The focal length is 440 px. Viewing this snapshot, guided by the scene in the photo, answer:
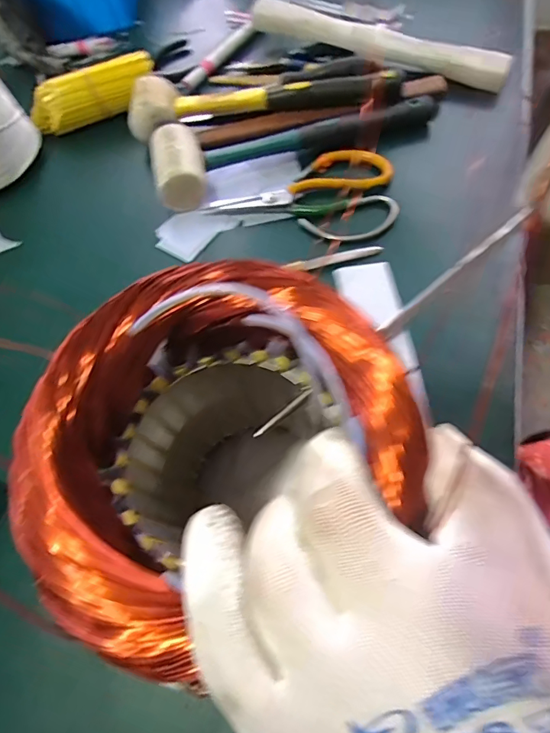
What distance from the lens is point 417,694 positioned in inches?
3.91

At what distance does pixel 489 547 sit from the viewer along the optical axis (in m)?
0.111

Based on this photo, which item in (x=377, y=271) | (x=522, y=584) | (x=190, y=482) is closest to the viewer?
(x=522, y=584)

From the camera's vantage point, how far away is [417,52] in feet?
1.566

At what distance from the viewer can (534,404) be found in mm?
1071

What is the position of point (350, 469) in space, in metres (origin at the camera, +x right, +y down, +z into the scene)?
(0.021, 0.029, 0.123)

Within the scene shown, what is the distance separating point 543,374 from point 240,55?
38.40 inches

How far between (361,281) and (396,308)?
0.021 meters

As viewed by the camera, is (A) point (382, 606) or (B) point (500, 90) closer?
(A) point (382, 606)

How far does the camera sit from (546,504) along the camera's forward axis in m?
0.403

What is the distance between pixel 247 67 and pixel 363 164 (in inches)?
8.51

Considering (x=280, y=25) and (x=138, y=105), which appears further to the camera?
(x=280, y=25)

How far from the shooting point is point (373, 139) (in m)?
0.449

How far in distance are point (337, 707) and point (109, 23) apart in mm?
781

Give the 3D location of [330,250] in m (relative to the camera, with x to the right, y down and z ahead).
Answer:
(0.051, -0.108, 0.411)

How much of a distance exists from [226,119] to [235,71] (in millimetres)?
79

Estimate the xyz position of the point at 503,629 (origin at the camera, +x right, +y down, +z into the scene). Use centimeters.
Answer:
(5.1, 5.8, 9.8)

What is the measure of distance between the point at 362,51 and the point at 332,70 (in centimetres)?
4.7

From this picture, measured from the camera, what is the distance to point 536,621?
98mm

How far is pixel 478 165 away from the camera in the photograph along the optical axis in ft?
1.486

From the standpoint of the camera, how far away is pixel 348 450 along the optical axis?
0.425 ft

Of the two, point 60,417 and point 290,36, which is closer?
point 60,417

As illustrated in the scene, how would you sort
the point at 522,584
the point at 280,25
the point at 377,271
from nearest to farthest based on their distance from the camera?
the point at 522,584 → the point at 377,271 → the point at 280,25
